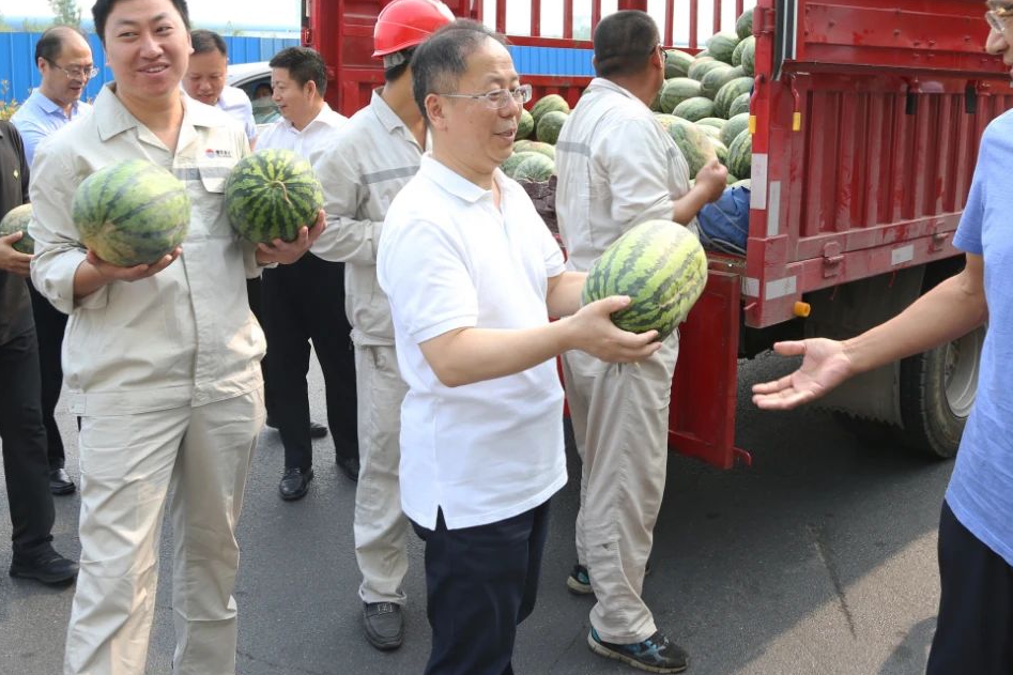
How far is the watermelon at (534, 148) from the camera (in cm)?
586.3
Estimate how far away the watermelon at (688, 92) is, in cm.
669.9
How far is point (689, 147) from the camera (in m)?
4.812
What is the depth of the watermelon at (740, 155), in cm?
506.2
